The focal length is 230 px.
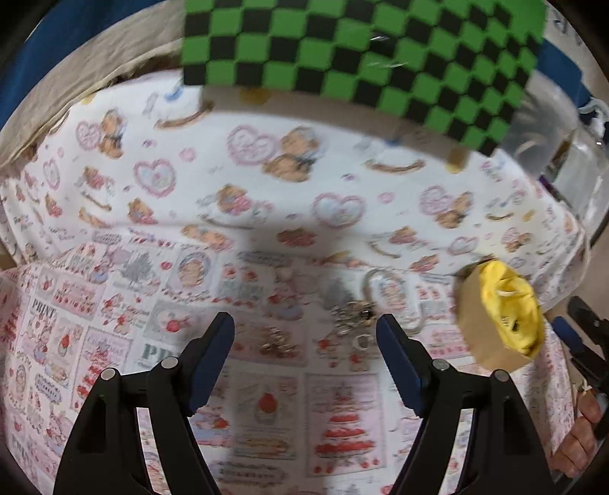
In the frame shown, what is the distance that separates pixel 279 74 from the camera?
0.253ft

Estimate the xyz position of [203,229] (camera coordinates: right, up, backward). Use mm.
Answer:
(-79, 20, -174)

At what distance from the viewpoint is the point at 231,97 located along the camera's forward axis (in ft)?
0.329

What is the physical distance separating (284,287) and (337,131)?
11.9 centimetres

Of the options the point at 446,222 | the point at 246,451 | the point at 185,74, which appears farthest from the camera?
the point at 446,222

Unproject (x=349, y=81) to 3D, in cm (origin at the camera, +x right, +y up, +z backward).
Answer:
(2.0, 7.4, -7.9)

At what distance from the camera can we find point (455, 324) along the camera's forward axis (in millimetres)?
185

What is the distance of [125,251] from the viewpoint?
6.83 inches

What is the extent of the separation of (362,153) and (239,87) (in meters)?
0.079

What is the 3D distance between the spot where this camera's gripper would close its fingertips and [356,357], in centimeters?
6.0

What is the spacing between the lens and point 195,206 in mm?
152

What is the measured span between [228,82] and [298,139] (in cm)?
5.2

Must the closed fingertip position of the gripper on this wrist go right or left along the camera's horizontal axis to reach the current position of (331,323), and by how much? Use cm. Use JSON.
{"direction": "right", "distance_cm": 2.1}

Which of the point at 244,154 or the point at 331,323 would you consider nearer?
the point at 244,154

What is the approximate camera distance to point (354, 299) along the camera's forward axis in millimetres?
187

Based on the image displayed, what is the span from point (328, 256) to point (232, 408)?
142 mm

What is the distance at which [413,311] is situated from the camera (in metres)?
0.187

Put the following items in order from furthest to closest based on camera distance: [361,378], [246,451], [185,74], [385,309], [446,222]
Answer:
1. [385,309]
2. [446,222]
3. [361,378]
4. [246,451]
5. [185,74]

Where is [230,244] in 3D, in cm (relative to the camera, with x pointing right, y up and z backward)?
(-6.2, 0.9, -19.4)

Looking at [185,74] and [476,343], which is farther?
[476,343]

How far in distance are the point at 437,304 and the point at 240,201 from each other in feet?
0.646

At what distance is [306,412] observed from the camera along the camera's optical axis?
0.121 m

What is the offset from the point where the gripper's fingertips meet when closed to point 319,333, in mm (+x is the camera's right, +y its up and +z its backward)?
(12, -22, -31)

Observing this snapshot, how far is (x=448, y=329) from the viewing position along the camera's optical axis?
0.589ft

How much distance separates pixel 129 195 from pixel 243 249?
10.8 cm

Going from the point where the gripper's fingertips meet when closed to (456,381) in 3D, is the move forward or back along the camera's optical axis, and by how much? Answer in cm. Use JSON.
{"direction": "back", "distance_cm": 7.3}
